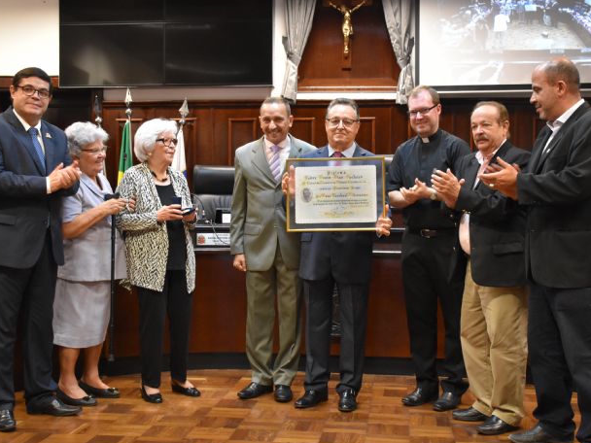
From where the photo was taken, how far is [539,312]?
298 centimetres

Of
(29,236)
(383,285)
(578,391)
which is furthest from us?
(383,285)

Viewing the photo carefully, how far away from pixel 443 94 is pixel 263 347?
16.3ft

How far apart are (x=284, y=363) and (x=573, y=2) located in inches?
230

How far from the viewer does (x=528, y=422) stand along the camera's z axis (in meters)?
3.48

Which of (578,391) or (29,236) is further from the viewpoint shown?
(29,236)

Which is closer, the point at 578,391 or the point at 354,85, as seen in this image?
the point at 578,391

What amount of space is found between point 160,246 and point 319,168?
0.90m

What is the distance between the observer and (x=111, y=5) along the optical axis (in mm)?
8466

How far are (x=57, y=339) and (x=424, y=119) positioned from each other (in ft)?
6.91

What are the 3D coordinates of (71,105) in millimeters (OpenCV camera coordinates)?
(-2636, -1368, 8966)

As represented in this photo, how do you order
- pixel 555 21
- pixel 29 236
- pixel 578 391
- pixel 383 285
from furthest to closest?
pixel 555 21, pixel 383 285, pixel 29 236, pixel 578 391

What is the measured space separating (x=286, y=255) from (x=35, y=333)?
125 cm

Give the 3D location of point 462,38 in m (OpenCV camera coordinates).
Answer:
(1.80, -1.98, 8.14)

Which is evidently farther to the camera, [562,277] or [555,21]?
[555,21]

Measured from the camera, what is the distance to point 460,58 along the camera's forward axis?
815 cm

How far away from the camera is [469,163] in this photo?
138 inches

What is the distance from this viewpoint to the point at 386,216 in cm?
361

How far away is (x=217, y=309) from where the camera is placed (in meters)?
4.79

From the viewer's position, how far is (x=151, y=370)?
3.91 metres

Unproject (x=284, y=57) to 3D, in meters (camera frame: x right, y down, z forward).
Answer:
(-0.13, -1.85, 8.53)

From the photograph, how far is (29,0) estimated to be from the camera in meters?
8.72

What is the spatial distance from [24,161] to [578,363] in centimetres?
247
